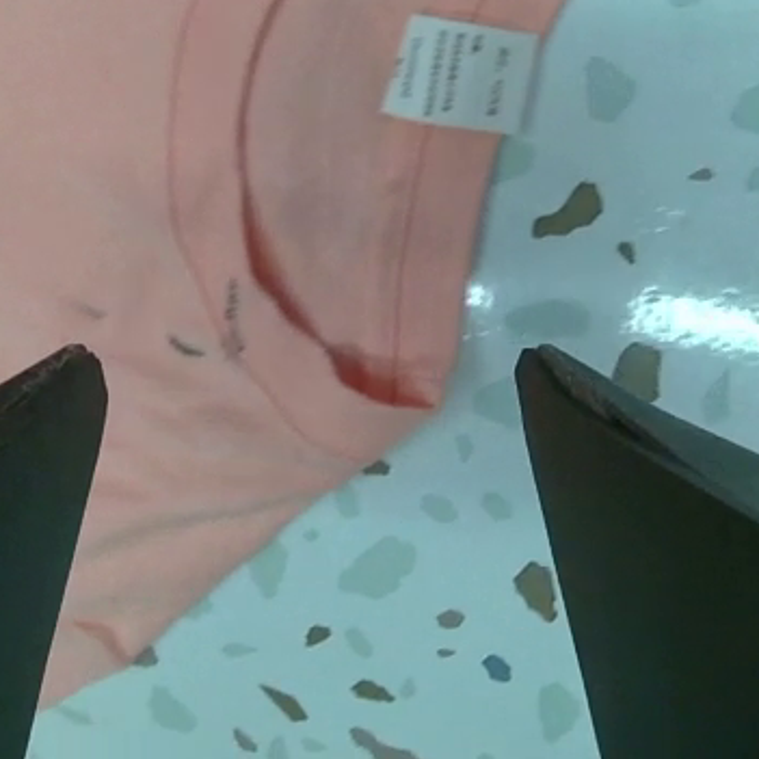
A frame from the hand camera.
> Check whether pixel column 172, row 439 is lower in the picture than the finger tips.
yes
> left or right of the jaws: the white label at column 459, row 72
right
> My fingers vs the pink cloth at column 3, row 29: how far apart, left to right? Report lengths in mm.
89 millimetres to the left
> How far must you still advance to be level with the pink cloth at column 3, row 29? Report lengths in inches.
4.9 inches
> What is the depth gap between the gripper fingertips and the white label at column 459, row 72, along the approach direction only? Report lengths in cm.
9.0 centimetres
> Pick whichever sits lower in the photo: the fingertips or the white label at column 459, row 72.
the fingertips
